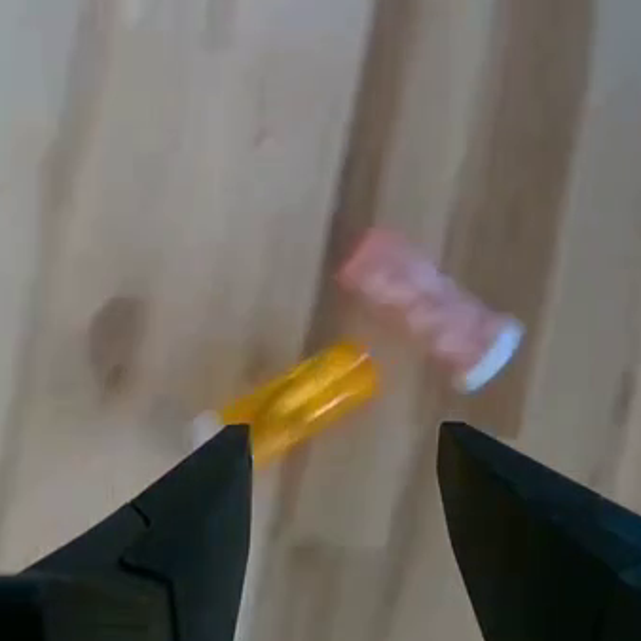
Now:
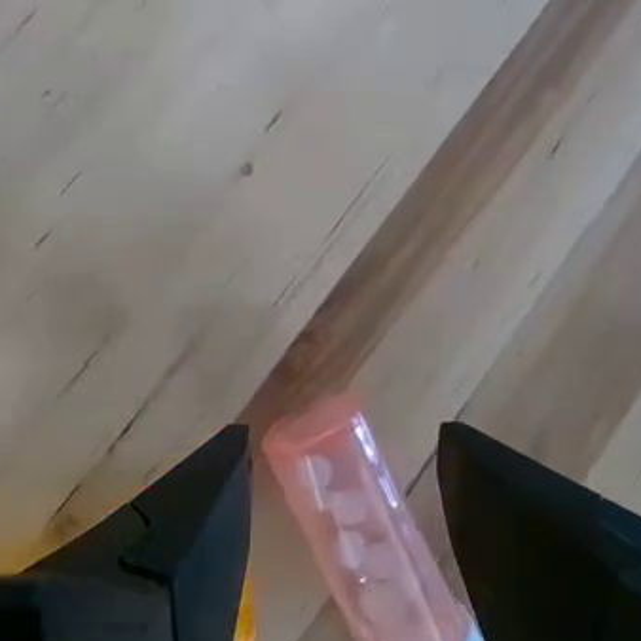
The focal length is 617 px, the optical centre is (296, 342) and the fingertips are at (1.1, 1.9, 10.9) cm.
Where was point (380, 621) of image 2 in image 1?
[449, 351]
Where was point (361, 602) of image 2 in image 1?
[434, 346]
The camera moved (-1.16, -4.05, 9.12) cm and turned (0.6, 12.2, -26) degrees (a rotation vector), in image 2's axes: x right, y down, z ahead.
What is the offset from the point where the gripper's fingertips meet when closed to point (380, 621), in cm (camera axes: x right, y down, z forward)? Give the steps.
In image 1: (449, 351)
Lens distortion: small
Without the rotation = (449, 351) rotated by (-0.6, -12.2, 26) degrees = (299, 392)
Disparity in y = 392 − 621 = -229 px
Pixels from centre = 392 − 342 = 50 px
Depth = (focal length × move down − pixels from centre × move ahead) / disparity = (617 × (-4.05) − 50 × 9.12) / (-229) = (-2498.85 − 456) / (-229) = -2954.85 / (-229) = 12.9 cm
Right of the camera = (x − centre x) × depth / focal length = (380 − 296) × 12.9 / 617 = 1.8 cm
Down from the camera = (y − centre y) × depth / focal length = (621 − 342) × 12.9 / 617 = 5.8 cm
From the fingertips = (right, down, depth) − fingertips = (1.8, 5.8, 12.9) − (1.1, 1.9, 10.9) = (0.7, 3.9, 2.0) cm
If I closed now, would that point be between the fingertips? no
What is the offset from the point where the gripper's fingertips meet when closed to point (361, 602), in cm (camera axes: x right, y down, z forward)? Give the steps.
In image 1: (434, 346)
Lens distortion: small
Without the rotation = (434, 346) rotated by (-0.6, -12.2, 26) degrees = (288, 382)
Disparity in y = 382 − 602 = -220 px
Pixels from centre = 382 − 342 = 40 px
Depth = (focal length × move down − pixels from centre × move ahead) / disparity = (617 × (-4.05) − 40 × 9.12) / (-220) = (-2498.85 − 364.8) / (-220) = -2863.65 / (-220) = 13.0 cm
Right of the camera = (x − centre x) × depth / focal length = (361 − 296) × 13.0 / 617 = 1.4 cm
Down from the camera = (y − centre y) × depth / focal length = (602 − 342) × 13.0 / 617 = 5.5 cm
From the fingertips = (right, down, depth) − fingertips = (1.4, 5.5, 13.0) − (1.1, 1.9, 10.9) = (0.3, 3.6, 2.1) cm
If I closed now, would that point be between the fingertips? no
